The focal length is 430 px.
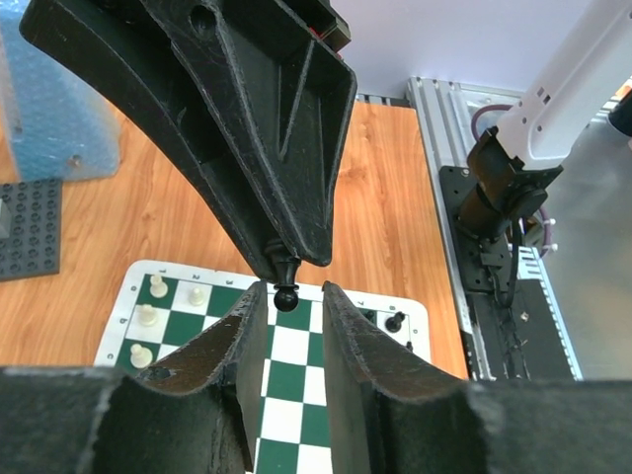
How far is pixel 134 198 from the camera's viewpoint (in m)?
0.51

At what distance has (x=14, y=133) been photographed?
438mm

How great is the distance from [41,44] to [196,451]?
150 millimetres

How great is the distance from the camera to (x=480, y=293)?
1.702ft

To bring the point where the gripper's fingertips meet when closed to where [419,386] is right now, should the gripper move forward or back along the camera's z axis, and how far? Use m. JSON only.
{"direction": "back", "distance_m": 0.082}

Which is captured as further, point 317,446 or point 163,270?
point 163,270

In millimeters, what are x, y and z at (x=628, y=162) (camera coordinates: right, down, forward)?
(511, -122, 714)

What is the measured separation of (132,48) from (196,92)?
24mm

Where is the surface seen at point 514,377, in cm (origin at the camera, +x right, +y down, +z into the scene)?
(21.4, 15.2, 46.5)

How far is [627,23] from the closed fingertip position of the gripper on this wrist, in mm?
355

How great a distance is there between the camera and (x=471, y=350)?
477mm

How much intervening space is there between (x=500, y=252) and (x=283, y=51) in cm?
47.0

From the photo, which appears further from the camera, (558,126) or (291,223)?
(558,126)

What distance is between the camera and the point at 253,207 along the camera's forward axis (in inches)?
5.85

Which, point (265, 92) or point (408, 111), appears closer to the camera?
point (265, 92)

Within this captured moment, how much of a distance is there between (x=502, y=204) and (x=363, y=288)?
0.587ft

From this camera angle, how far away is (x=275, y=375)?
42.1 cm

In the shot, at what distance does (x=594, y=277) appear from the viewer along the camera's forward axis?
1.846ft

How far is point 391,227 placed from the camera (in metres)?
0.55

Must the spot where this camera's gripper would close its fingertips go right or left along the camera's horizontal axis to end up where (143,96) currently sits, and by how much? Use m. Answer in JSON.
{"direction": "left", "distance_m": 0.051}

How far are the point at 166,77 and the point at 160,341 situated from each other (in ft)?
1.09

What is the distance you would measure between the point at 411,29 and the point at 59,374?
747 mm

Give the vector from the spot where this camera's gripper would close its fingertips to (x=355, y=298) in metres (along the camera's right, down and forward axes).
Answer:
(0.052, 0.051, 0.337)

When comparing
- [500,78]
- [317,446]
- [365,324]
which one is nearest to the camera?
[365,324]

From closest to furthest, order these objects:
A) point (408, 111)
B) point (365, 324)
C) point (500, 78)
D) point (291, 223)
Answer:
1. point (365, 324)
2. point (291, 223)
3. point (408, 111)
4. point (500, 78)

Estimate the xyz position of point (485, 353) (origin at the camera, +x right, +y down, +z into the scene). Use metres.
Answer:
(0.187, 0.129, 0.478)

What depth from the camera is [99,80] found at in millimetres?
144
